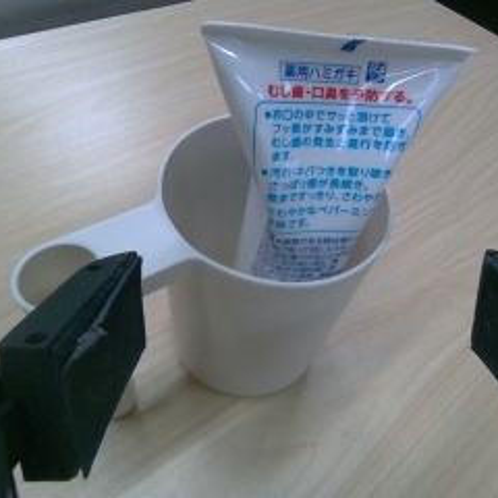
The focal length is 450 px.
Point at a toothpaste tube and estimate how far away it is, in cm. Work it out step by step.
Pixel: (330, 96)
Edge pixels: (313, 279), (338, 36)
Size in pixels = sqrt((338 - 313)^2 + (279 - 36)^2) = 244 px
Real size: about 6.3 cm
Depth = focal length * real size / size in pixels = 450 * 6.3 / 244 = 11.6 cm
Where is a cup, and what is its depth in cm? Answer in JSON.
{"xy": [252, 322], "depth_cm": 13.9}
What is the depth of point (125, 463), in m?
0.176
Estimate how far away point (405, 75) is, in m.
0.106
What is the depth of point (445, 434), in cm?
20.1
